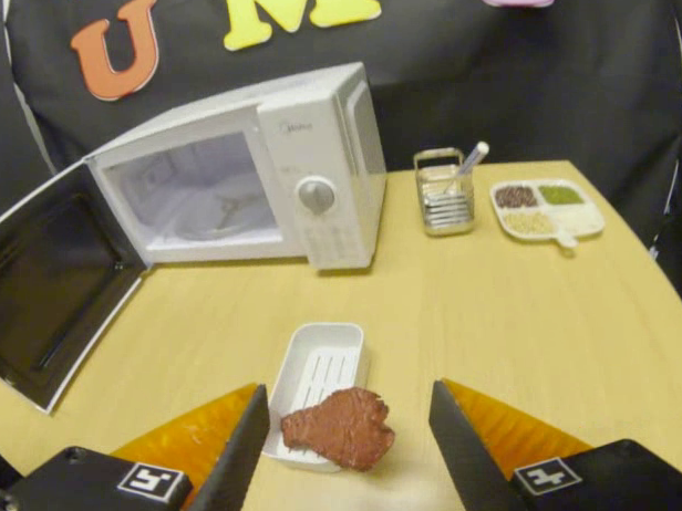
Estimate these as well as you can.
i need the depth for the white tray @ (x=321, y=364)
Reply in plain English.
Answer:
The estimated depth of the white tray @ (x=321, y=364) from the camera is 33.6 centimeters.
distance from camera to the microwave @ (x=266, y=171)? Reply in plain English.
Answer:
The camera's distance to the microwave @ (x=266, y=171) comes out to 40.9 centimeters.
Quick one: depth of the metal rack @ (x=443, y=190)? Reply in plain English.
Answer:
The camera is separated from the metal rack @ (x=443, y=190) by 49.8 centimeters.
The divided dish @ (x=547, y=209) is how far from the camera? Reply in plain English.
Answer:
Looking through the camera, the divided dish @ (x=547, y=209) is about 46.6 centimeters away.
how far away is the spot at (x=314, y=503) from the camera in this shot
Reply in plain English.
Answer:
The camera is separated from the spot at (x=314, y=503) by 22.1 centimeters.
